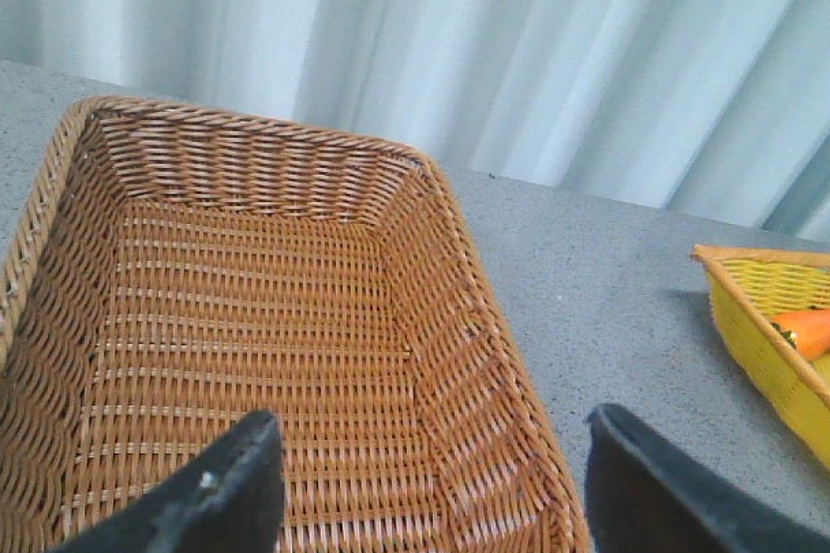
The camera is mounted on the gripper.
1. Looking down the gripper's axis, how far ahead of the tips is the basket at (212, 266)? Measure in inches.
Roughly 11.4 in
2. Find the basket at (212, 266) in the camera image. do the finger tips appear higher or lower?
Lower
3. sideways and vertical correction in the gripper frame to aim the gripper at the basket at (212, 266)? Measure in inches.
Left by 5.0 in; down by 2.1 in
